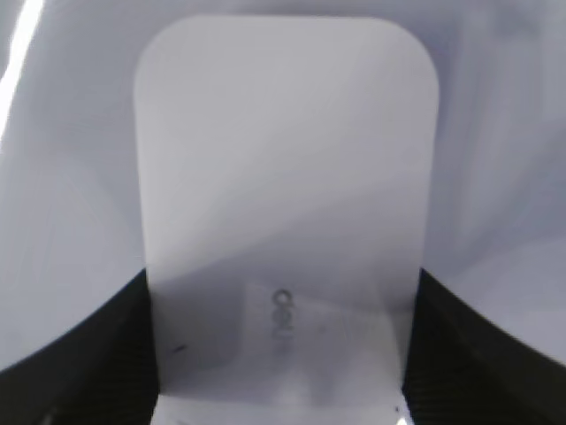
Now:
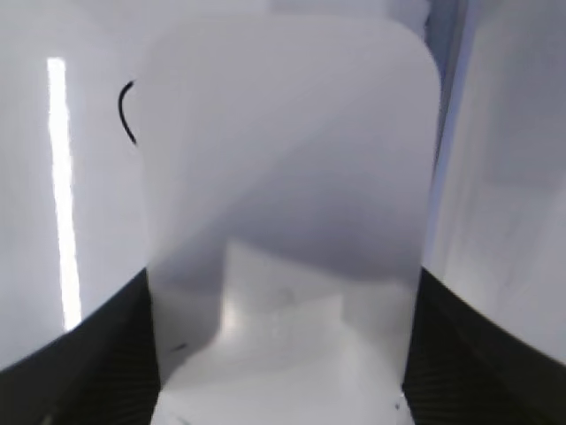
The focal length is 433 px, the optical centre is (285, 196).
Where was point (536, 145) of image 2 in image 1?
out of view
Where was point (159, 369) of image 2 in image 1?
moved
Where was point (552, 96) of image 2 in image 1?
out of view
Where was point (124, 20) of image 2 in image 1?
out of view
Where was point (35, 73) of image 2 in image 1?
out of view
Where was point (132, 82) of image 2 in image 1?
out of view
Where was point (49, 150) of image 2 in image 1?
out of view
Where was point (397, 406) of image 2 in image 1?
moved
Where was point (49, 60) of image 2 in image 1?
out of view
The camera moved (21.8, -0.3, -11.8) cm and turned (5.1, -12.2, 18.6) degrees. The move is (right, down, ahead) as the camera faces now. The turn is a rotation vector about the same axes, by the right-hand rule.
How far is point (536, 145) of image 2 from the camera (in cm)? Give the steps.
Match in image 1: out of view, so can't triangulate
Estimated depth: about 18.2 cm
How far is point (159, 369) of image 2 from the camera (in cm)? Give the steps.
Match in image 1: it moved, so can't triangulate
Estimated depth: about 10.6 cm
